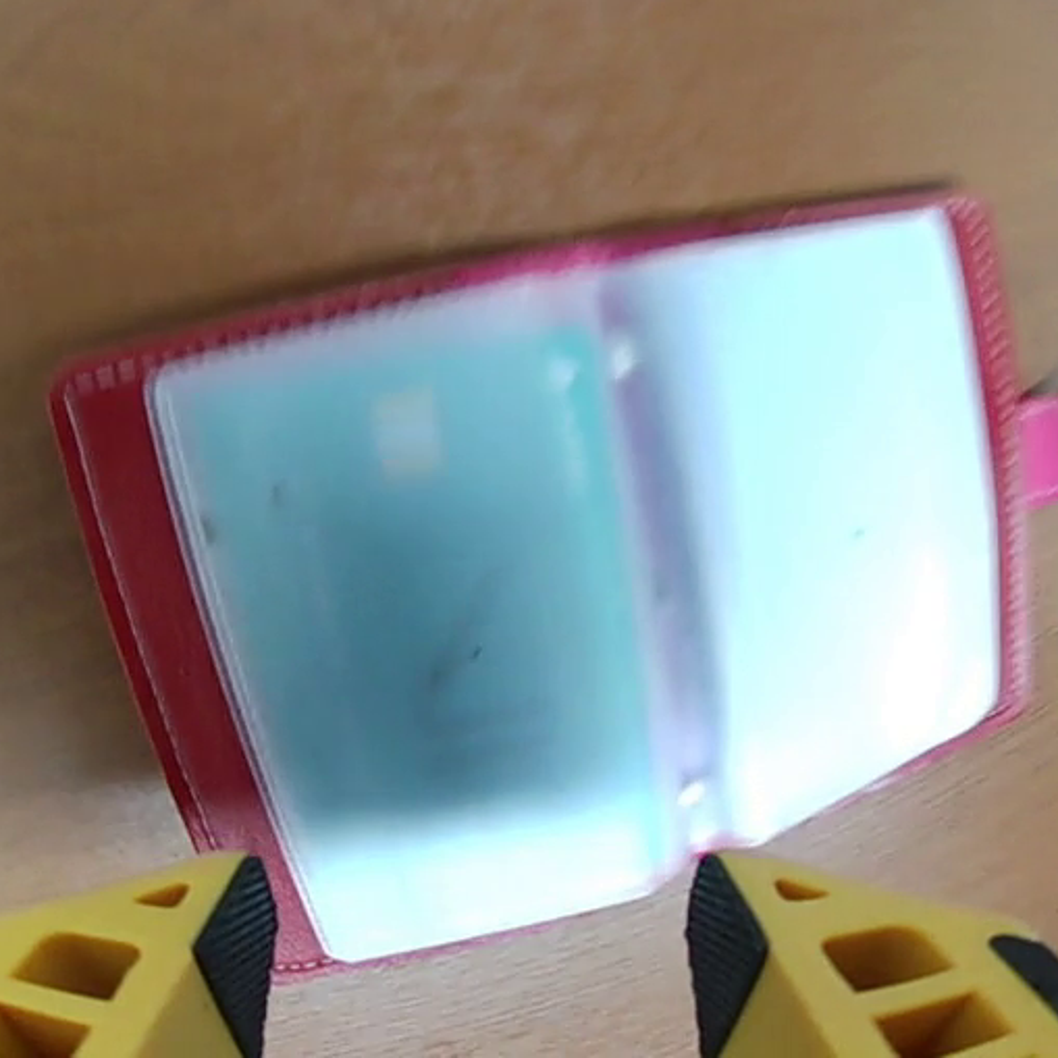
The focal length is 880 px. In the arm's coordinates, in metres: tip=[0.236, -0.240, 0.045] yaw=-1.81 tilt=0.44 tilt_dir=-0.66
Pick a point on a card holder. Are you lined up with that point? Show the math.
Card holder: at (574, 566)
Spot straight below the gripper: (473, 775)
Gap right in the picture: about 0.014 m
Gap up in the picture: about 0.030 m
Picture right, in the arm's axes = (cos(yaw), sin(yaw)) = (cos(-1.81), sin(-1.81)) = (-0.237, -0.972)
Picture up, in the arm's axes = (-sin(yaw), cos(yaw)) = (0.972, -0.237)
Move = gap right * picture right + gap up * picture up = 0.014 * (-0.237, -0.972) + 0.030 * (0.972, -0.237) = (0.026, -0.021) m
Goal = tip + move = (0.236, -0.240) + (0.026, -0.021) = (0.262, -0.261) m
Distance to move = sqrt(0.026^2 + (-0.021)^2) = 0.033 m
Lined up (within 0.02 m)? 0.033 >= 0.02, so no
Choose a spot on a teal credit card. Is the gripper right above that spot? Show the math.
Teal credit card: at (408, 626)
Spot straight below the gripper: (473, 775)
Gap right in the picture: about -0.009 m
Gap up in the picture: about 0.023 m
Picture right, in the arm's axes = (cos(yaw), sin(yaw)) = (cos(-1.81), sin(-1.81)) = (-0.237, -0.972)
Picture up, in the arm's axes = (-sin(yaw), cos(yaw)) = (0.972, -0.237)
Move = gap right * picture right + gap up * picture up = -0.009 * (-0.237, -0.972) + 0.023 * (0.972, -0.237) = (0.024, 0.003) m
Goal = tip + move = (0.236, -0.240) + (0.024, 0.003) = (0.260, -0.237) m
Distance to move = sqrt(0.024^2 + 0.003^2) = 0.024 m
Lined up (within 0.02 m)? 0.024 >= 0.02, so no
